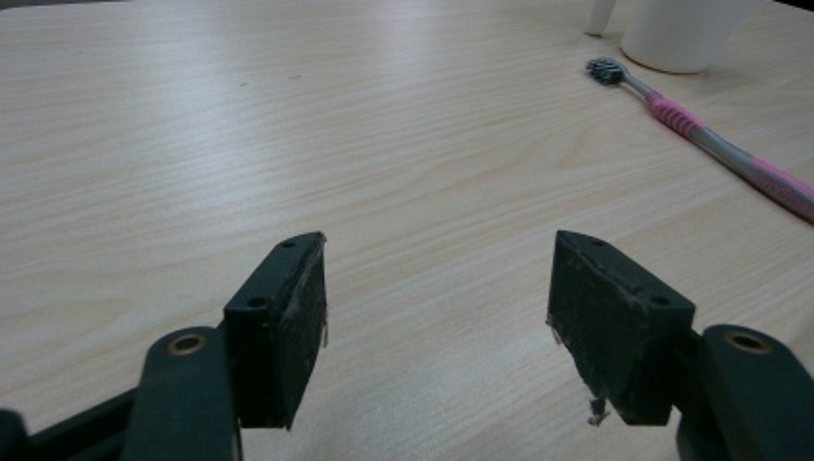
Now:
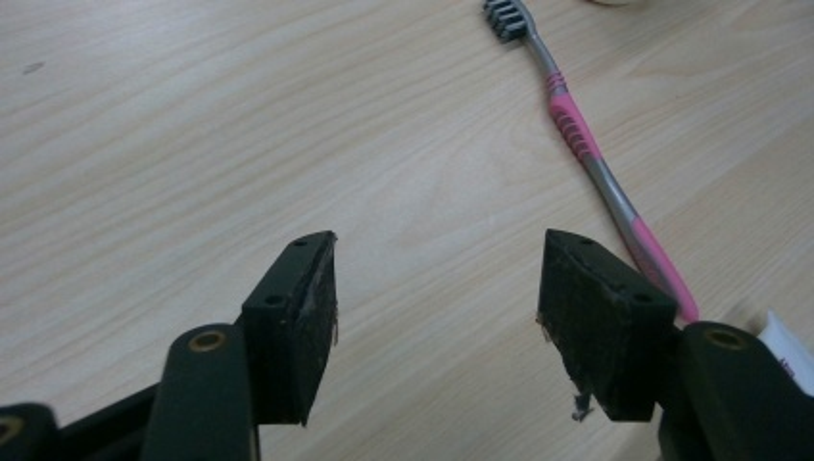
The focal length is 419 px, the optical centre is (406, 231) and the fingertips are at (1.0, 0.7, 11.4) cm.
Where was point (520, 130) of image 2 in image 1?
[633, 122]
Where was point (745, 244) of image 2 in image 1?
out of view
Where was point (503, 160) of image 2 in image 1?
[626, 135]
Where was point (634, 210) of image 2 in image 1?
[749, 155]
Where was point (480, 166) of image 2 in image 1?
[610, 136]
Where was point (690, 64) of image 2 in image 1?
[756, 102]
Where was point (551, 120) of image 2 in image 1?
[656, 119]
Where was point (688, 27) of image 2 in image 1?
[745, 87]
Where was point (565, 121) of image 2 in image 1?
[670, 111]
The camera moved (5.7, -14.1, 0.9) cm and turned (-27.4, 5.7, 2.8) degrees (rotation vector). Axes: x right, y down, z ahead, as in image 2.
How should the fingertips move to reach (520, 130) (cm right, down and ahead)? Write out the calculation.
Same point in image 1: (633, 122)
Lens distortion: small
With the camera's turn undone = (633, 122) rotated by (27.4, -5.7, -2.8) degrees = (626, -145)
Disparity in y = -145 - 130 = -275 px
Pixels from centre = -145 - 231 = -376 px
Depth = (focal length · move down - pixels from centre · move ahead) / disparity = (419 · (-14.1) - (-376) · 0.9) / (-275) = (-5907.9 - (-338.4)) / (-275) = -5569.5 / (-275) = 20.3 cm
Right of the camera = (x - centre x) · depth / focal length = (520 - 406) · 20.3 / 419 = 5.5 cm
Down from the camera = (y - centre y) · depth / focal length = (130 - 231) · 20.3 / 419 = -4.9 cm
Offset = (right, down, depth) - fingertips = (5.5, -4.9, 20.3) - (1.0, 0.7, 11.4) = (4.5, -5.6, 8.9) cm
Between the fingers? no
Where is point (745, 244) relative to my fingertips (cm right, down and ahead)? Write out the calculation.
Same point in image 1: out of view, so can't triangulate
Depth ≈ 19.9 cm
Right of the camera ≈ 16.3 cm
Down from the camera ≈ 0.7 cm
Offset = (right, down, depth) - fingertips = (16.3, 0.7, 19.9) - (1.0, 0.7, 11.4) = (15.3, 0.0, 8.5) cm
Between the fingers? no
